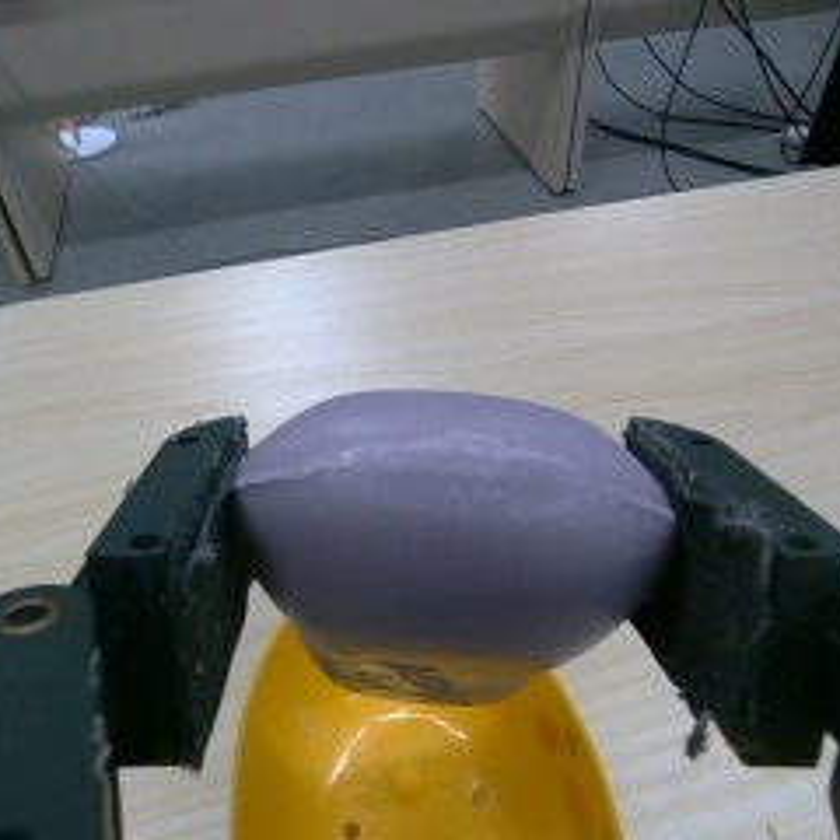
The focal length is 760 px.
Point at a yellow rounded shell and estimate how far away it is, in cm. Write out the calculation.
Location: (404, 764)
Endpoints: (239, 731), (586, 731)
Apparent size = 586 - 239 = 347 px
True size ~ 8.1 cm
Depth = focal length * true size / apparent size = 760 * 8.1 / 347 = 17.7 cm
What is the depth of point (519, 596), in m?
0.079
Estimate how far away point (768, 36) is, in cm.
210.3
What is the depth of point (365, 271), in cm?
40.5
